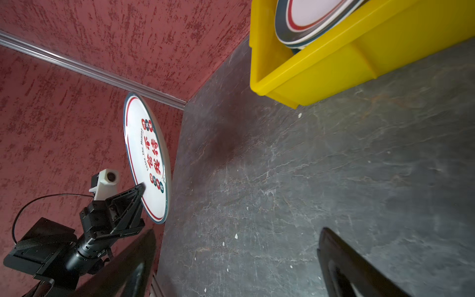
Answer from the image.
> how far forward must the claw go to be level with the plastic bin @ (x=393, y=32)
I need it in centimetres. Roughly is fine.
9
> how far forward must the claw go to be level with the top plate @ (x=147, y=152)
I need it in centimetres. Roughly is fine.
20
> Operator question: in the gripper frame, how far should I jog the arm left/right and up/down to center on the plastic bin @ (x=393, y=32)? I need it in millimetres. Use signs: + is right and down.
125, -102
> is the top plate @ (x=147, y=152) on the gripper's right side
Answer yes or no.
no
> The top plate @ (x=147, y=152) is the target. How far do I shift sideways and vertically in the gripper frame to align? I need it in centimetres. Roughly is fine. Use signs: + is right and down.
-15, 6
